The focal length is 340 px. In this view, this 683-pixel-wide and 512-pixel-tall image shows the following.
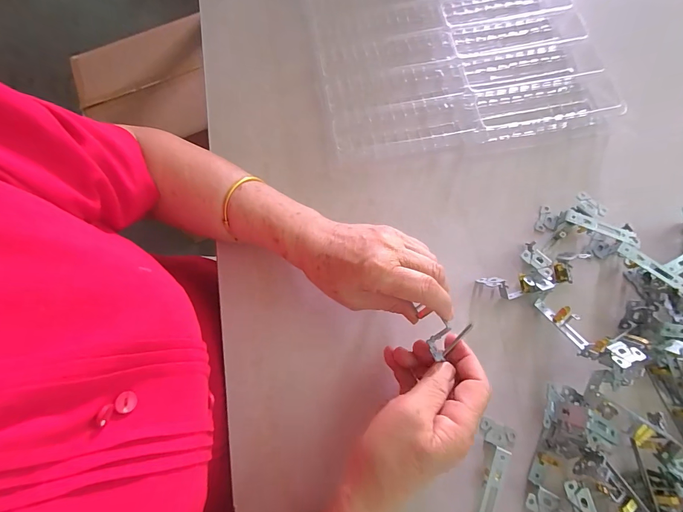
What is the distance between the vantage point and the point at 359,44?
0.454 metres

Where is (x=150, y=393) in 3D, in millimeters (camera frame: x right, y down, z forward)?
(-124, 89, 219)

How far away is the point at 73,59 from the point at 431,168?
93.3 cm

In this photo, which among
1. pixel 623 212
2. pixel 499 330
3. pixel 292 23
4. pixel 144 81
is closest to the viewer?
pixel 499 330

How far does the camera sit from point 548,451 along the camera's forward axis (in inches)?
12.00

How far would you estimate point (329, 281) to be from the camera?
0.292m

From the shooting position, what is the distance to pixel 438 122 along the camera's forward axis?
421mm

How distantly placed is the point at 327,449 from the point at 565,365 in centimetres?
24.2

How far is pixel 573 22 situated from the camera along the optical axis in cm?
43.7

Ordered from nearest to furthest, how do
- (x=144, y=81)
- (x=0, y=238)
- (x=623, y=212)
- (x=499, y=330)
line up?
(x=0, y=238) < (x=499, y=330) < (x=623, y=212) < (x=144, y=81)

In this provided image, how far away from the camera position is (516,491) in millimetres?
298

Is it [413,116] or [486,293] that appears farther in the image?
[413,116]

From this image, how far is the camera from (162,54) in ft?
2.705

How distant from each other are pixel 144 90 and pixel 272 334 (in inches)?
30.48

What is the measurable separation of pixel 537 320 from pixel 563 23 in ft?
1.293

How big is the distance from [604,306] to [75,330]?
0.451 meters

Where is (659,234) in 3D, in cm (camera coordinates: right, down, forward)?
(35.2, -2.4, 37.5)

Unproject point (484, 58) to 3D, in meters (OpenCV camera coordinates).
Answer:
(0.188, -0.261, 0.446)

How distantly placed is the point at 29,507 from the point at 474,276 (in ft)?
1.203

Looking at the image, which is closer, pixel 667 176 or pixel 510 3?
pixel 667 176

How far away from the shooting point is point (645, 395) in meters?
0.324

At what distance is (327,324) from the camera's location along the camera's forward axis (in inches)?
13.67

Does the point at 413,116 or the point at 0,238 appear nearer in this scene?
the point at 0,238
